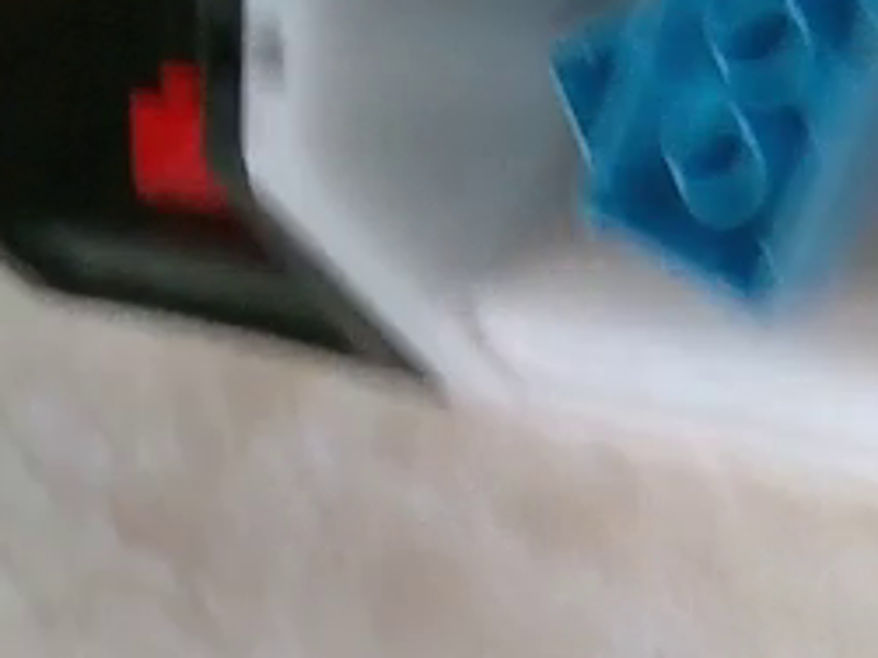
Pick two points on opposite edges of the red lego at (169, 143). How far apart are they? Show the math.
True size ≈ 2.5 cm
Endpoints: (157, 84), (183, 207)
Size in pixels = √((183 − 157)² + (207 − 84)²) = 126 px
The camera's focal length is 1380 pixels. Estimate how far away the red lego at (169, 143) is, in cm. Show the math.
Distance = focal length × true size ÷ size in pixels = 1380 × 2.5 ÷ 126 = 27.4 cm
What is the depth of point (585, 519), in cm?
26.3
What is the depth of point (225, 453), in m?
0.32
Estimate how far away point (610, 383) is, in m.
0.20
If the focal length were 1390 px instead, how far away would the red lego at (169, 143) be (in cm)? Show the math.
Distance = focal length × true size ÷ size in pixels = 1390 × 2.5 ÷ 126 = 27.6 cm
